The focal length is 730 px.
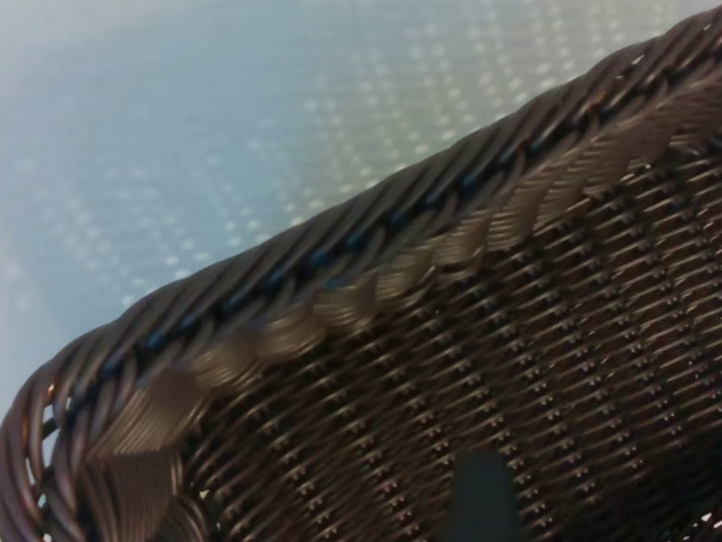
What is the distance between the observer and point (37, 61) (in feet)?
0.463

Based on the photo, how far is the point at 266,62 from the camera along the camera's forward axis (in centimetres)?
15.0

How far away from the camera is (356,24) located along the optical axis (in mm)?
152

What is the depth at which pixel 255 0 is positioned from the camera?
14.7 centimetres
